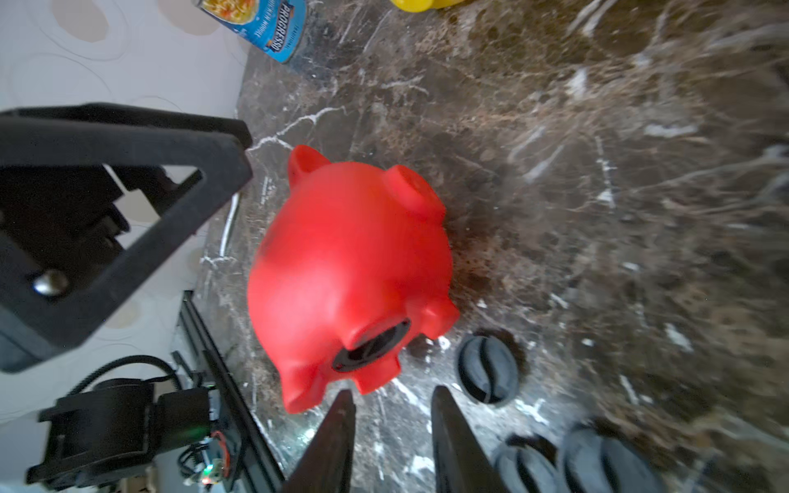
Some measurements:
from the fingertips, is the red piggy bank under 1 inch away no
